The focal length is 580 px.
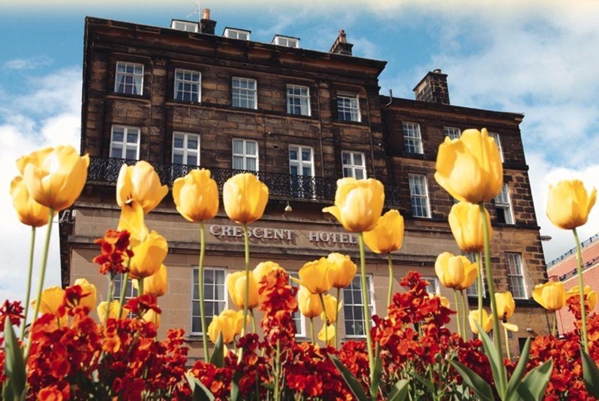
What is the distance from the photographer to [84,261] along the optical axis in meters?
13.6

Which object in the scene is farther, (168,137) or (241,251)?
(168,137)

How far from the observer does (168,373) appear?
2.57m

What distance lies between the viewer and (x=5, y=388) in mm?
1938

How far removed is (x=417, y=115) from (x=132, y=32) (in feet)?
39.7

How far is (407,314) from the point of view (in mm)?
2869

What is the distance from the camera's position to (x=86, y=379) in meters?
2.04

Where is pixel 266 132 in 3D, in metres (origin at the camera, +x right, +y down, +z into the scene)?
(-1.18, -2.45, 20.89)

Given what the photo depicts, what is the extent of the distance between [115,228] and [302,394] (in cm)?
1198

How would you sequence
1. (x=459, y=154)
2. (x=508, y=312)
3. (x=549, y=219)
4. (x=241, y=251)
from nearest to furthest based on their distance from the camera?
(x=459, y=154)
(x=549, y=219)
(x=508, y=312)
(x=241, y=251)

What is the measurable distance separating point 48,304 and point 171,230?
12007 millimetres

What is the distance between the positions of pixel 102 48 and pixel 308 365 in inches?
780

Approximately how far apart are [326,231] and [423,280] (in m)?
13.8

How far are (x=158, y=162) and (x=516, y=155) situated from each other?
52.3ft

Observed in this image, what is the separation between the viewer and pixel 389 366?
292 centimetres

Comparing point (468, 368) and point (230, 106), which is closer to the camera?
point (468, 368)

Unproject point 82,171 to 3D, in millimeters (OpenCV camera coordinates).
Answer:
(-871, -118, 2320)

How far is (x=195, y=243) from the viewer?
14.8 m

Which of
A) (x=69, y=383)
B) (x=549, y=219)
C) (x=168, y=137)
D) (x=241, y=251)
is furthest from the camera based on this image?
(x=168, y=137)

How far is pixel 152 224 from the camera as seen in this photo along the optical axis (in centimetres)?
1493

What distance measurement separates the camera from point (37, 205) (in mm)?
2475

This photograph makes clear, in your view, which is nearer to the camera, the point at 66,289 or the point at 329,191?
the point at 66,289

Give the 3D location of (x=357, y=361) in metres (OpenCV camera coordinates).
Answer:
(0.29, 0.81, 2.88)
